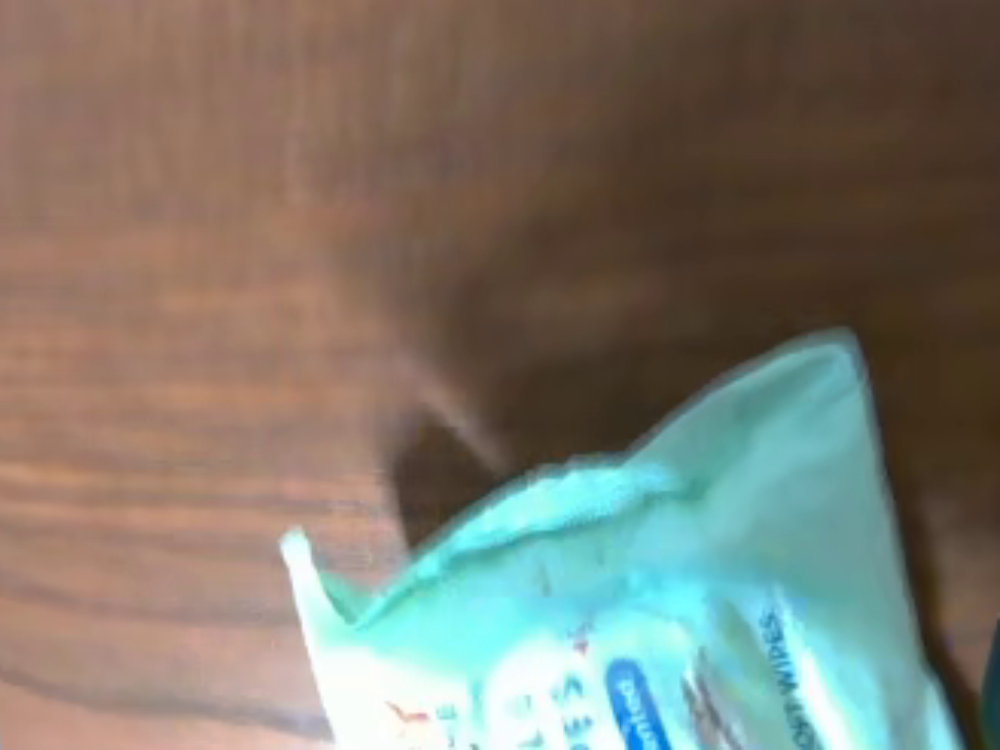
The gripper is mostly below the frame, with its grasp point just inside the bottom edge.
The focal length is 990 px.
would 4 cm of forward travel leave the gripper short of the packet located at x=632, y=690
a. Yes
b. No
b.

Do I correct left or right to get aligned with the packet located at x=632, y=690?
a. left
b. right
b.

